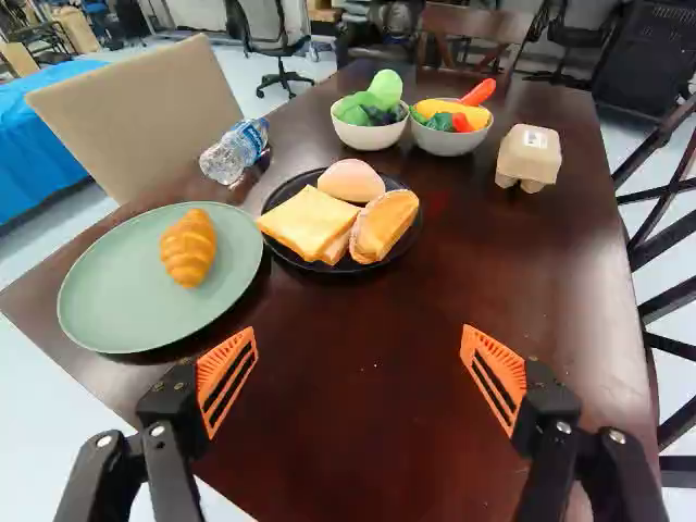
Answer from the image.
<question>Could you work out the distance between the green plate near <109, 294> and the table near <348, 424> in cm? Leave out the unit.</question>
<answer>34.7</answer>
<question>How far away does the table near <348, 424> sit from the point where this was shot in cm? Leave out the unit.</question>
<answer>24.8</answer>
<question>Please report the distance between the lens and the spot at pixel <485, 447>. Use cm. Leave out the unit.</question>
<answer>23.5</answer>
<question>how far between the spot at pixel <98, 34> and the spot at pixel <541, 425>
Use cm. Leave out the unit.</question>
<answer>667.0</answer>
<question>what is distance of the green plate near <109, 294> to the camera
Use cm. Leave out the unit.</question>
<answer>33.6</answer>
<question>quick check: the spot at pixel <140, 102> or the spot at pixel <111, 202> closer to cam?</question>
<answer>spot at pixel <140, 102></answer>
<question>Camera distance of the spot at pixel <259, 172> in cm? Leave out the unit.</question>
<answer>52.0</answer>
